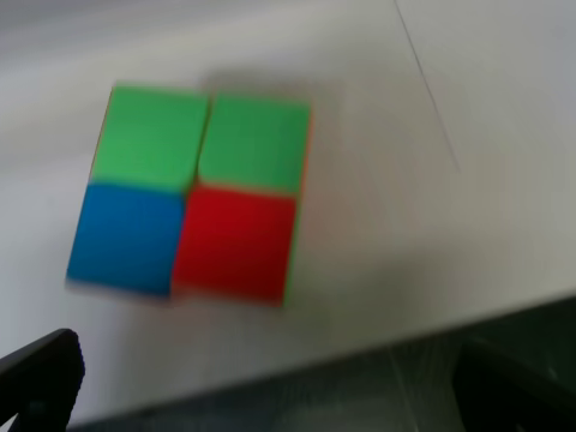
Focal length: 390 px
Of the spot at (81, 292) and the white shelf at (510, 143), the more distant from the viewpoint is the white shelf at (510, 143).
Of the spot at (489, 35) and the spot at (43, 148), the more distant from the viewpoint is the spot at (489, 35).
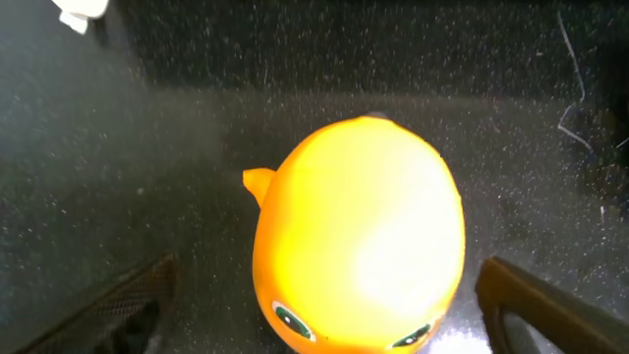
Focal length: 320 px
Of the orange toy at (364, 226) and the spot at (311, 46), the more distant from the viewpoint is the spot at (311, 46).
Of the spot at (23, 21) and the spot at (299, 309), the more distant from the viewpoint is the spot at (23, 21).
